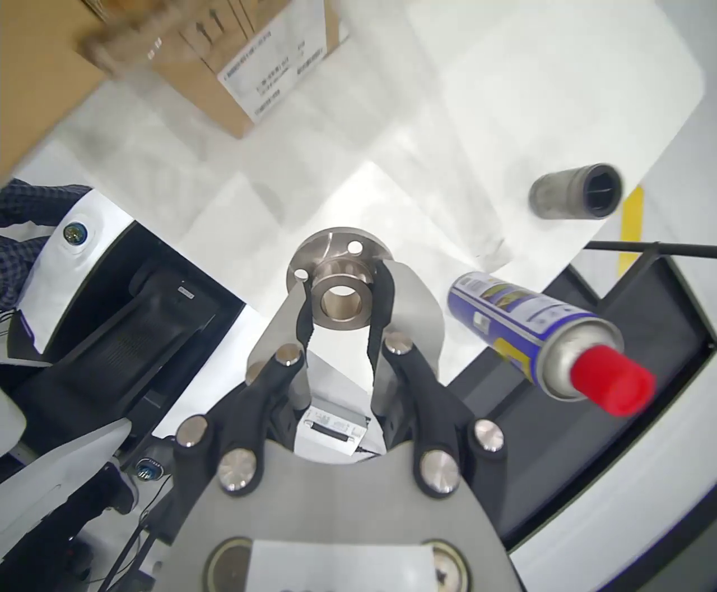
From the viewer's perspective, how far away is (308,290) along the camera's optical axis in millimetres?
127

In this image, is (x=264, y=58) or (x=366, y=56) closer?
(x=264, y=58)

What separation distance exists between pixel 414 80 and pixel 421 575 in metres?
0.355

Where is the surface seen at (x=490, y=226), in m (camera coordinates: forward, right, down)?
(0.305, 0.162, -0.069)

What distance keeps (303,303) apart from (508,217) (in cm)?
29.2

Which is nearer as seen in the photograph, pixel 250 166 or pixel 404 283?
pixel 404 283

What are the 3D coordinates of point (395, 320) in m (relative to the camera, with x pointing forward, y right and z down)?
(0.101, 0.016, 0.013)

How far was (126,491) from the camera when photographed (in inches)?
36.42

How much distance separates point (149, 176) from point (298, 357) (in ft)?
1.048

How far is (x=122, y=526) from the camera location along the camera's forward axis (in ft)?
3.400

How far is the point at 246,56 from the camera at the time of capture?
18.4 centimetres

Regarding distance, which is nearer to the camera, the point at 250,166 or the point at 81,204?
the point at 250,166

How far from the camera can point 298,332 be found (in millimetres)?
103

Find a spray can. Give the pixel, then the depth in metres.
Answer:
(525,327), 0.195 metres

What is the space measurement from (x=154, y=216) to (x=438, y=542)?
36.8 centimetres

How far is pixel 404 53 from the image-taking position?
264 mm

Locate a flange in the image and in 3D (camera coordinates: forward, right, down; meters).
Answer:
(339, 267), at (0.128, -0.006, -0.009)

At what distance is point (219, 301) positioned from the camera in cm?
66.1

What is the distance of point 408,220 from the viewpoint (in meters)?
0.303
